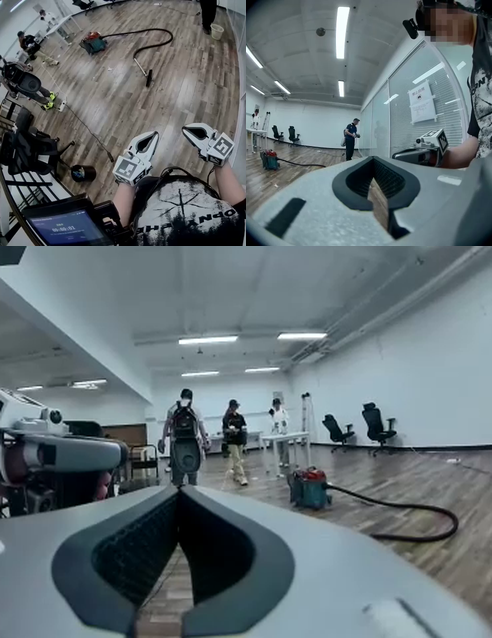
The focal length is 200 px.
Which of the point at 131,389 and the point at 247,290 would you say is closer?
the point at 247,290

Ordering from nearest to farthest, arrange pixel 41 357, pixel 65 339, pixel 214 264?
pixel 65 339 < pixel 214 264 < pixel 41 357

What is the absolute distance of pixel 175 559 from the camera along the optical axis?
1.812m

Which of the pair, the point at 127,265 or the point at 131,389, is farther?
the point at 131,389

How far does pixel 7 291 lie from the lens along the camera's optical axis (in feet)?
1.807

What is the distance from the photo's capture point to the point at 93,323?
1.940 m

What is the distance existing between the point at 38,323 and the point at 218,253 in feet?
8.775

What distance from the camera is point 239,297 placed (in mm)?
3318

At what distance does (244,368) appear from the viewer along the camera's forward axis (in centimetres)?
598.3

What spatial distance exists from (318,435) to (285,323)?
3430mm

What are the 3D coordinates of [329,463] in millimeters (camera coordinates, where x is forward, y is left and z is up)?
(4351, -1716, -476)

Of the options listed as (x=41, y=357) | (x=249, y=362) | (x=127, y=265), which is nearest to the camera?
(x=127, y=265)

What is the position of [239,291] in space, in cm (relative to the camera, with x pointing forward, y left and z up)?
(317.7, -3.8, 276.4)

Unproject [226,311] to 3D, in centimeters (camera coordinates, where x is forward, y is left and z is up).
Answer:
(368.9, 28.2, 270.2)

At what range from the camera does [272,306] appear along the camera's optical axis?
3.816 metres

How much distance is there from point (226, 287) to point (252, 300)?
0.729 m

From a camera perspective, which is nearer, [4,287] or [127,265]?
[4,287]

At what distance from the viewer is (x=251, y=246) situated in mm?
2215

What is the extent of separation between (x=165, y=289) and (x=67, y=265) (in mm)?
1777

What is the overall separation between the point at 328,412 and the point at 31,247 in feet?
22.670

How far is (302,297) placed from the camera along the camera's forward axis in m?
3.648

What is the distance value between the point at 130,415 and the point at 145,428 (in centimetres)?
57.4

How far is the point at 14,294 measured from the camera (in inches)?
24.06
